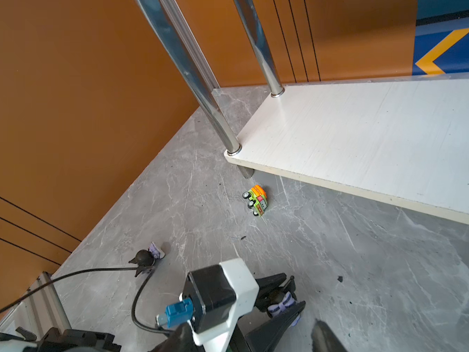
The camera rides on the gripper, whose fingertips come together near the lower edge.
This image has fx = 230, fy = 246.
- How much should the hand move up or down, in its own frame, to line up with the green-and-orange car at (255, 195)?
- down: 9.1cm
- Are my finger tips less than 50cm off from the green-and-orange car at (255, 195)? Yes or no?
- yes
